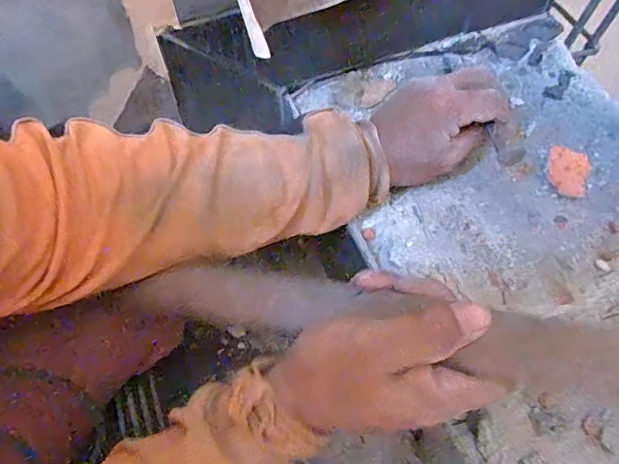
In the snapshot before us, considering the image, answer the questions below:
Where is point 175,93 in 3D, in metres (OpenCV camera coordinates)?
(-0.111, -0.114, 0.389)

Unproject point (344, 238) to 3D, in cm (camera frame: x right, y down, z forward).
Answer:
(2.9, 0.5, 39.2)

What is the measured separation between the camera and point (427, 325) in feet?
0.728

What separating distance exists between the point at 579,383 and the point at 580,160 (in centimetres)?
18.6

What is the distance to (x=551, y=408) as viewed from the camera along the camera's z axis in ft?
1.058

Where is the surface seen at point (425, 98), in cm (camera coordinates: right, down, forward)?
(8.8, -10.1, 35.6)

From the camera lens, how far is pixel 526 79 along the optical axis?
0.462m

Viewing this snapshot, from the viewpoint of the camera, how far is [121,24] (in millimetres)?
329

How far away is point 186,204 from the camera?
1.025 feet

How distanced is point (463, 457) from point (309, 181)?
0.226 m

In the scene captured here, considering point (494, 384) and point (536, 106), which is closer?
point (494, 384)

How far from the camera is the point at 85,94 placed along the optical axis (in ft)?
1.171

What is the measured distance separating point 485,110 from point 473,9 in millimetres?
166

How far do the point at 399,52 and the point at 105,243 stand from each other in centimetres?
32.9

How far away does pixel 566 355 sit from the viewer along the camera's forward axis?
34.1cm

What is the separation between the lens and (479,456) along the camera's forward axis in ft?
1.059

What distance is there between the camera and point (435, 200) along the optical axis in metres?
0.401

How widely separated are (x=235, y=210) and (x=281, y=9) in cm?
14.6

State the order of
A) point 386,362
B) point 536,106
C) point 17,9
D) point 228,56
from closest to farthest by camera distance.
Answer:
point 386,362 < point 17,9 < point 228,56 < point 536,106

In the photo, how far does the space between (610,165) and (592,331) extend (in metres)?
0.160

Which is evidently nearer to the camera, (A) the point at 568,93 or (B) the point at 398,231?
(B) the point at 398,231

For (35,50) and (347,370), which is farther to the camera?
(35,50)

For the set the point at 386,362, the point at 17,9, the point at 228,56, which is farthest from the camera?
the point at 228,56
